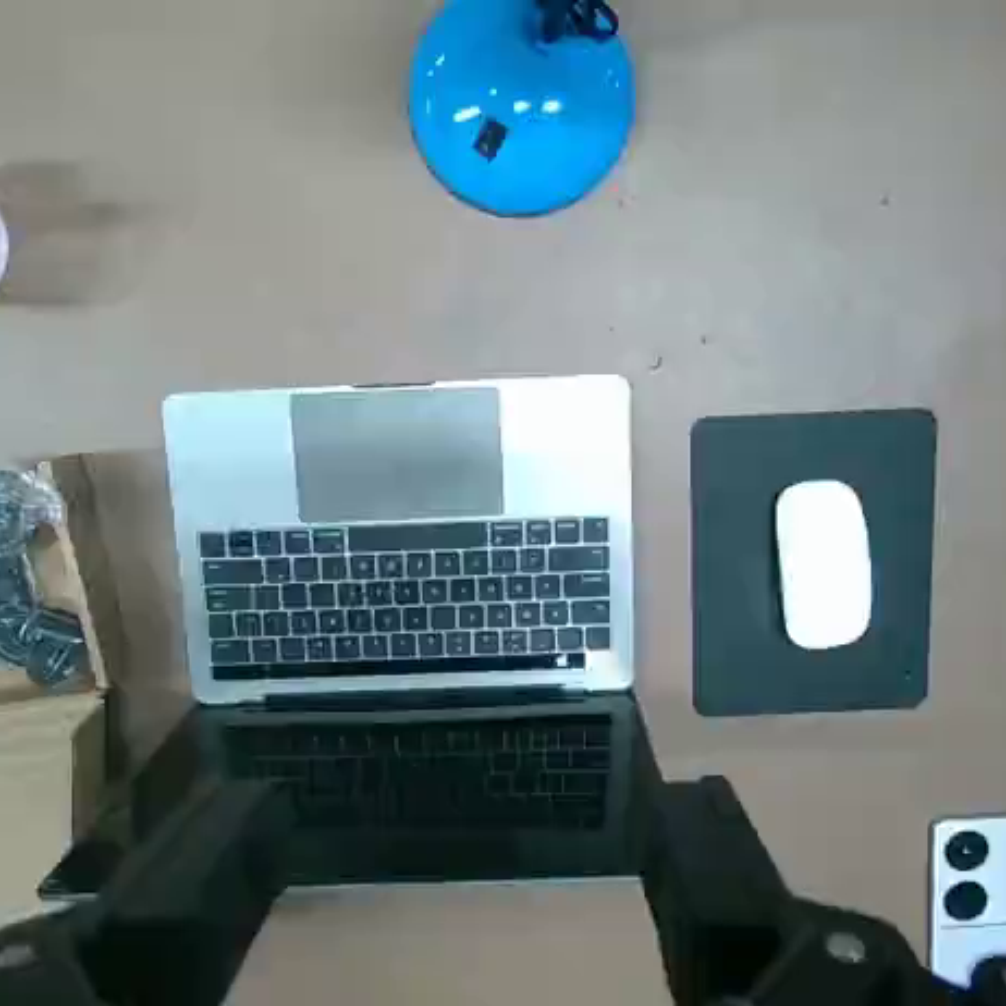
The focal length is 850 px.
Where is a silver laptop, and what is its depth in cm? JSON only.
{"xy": [386, 538], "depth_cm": 56.2}
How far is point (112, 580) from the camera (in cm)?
57.1
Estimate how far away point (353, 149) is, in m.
0.527
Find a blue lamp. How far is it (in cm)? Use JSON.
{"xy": [521, 88], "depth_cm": 51.4}
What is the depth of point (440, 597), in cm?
56.9
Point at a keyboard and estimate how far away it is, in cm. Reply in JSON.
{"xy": [510, 593], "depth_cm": 56.9}
